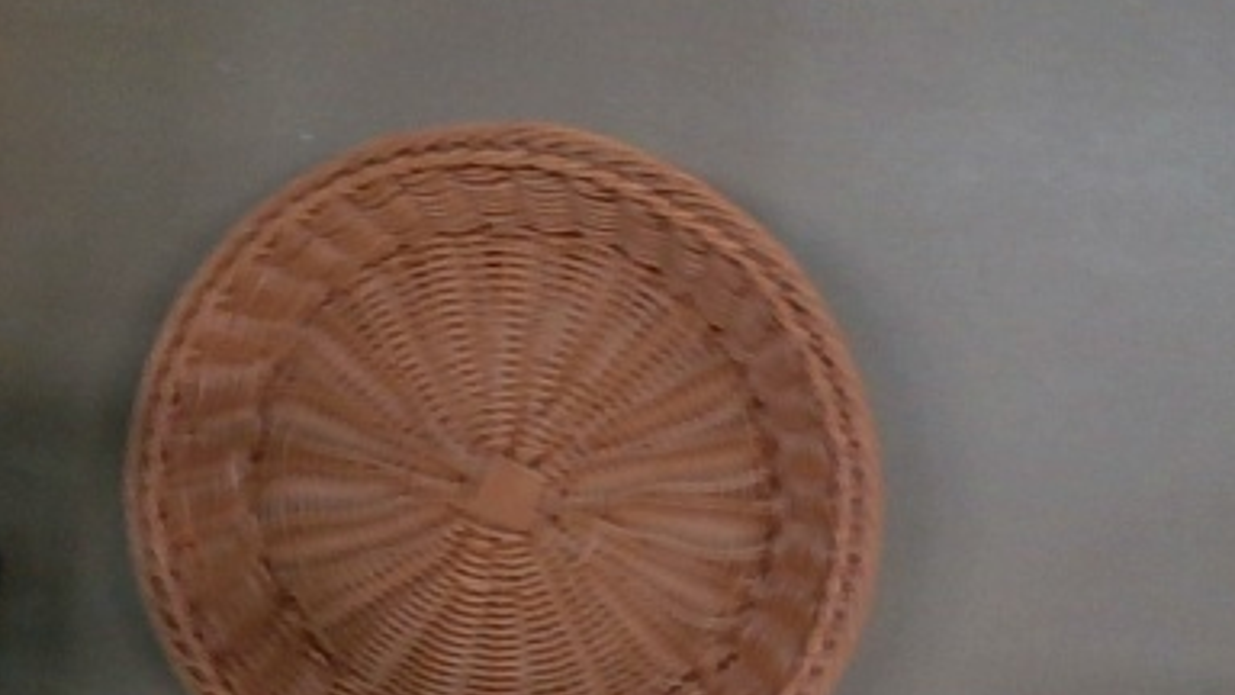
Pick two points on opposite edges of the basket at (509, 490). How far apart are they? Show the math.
Real size ≈ 29.2 cm
Edges: (130, 495), (879, 495)
Size in pixels = 879 - 130 = 749 px
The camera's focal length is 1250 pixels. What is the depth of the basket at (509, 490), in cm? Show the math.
Distance = focal length * real size / size in pixels = 1250 * 29.2 / 749 = 48.7 cm
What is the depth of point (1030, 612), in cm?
53.7
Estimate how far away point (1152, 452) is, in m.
0.523
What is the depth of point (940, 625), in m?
0.540
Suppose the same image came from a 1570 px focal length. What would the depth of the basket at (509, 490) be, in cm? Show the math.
Distance = focal length * real size / size in pixels = 1570 * 29.2 / 749 = 61.2 cm
